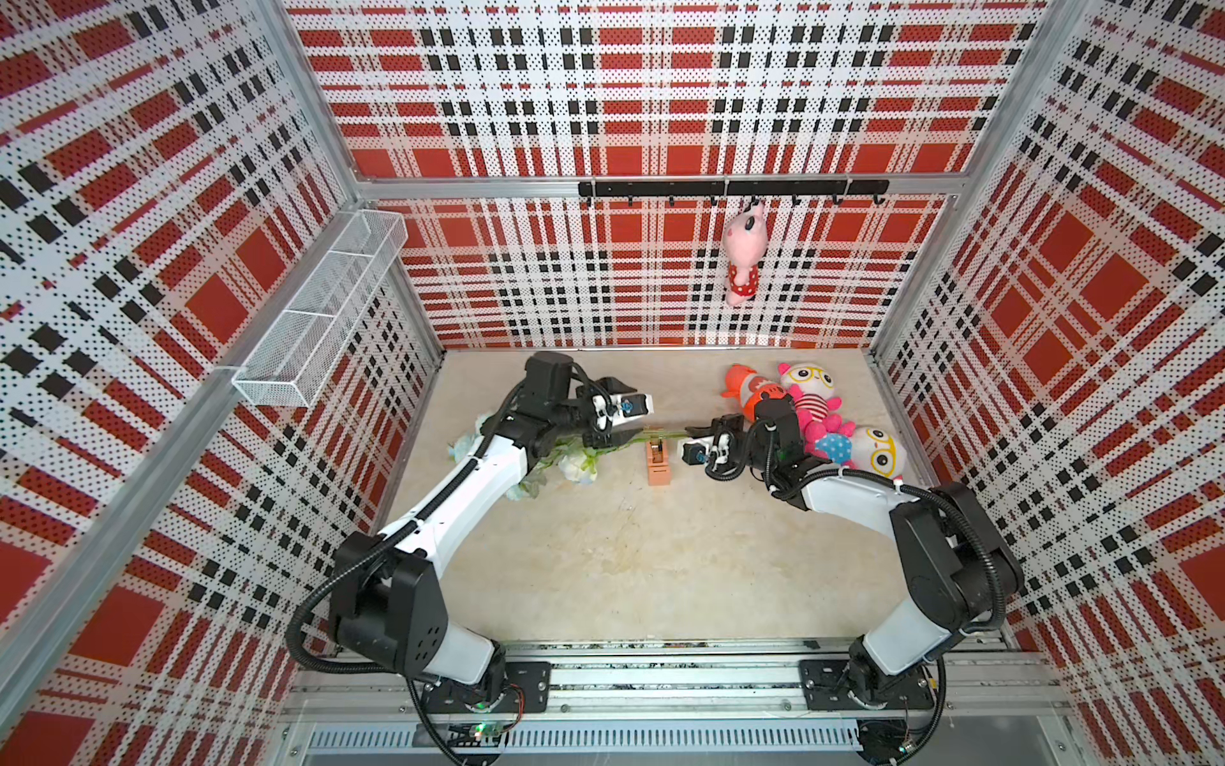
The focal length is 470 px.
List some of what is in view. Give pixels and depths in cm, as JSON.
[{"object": "aluminium base rail", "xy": [1013, 686], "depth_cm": 76.5}, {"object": "white wire mesh basket", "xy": [363, 255], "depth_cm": 79.6}, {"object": "black hook rail", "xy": [589, 189], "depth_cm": 89.4}, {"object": "pink hanging plush toy", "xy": [744, 235], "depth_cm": 91.4}]
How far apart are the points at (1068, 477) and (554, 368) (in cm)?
80.8
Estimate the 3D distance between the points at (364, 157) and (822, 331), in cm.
109.8
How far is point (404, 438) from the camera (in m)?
1.128
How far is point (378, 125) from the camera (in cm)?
84.0
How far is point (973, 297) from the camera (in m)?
0.933
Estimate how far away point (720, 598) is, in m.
0.844
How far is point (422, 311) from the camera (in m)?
1.160
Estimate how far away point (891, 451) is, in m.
0.947
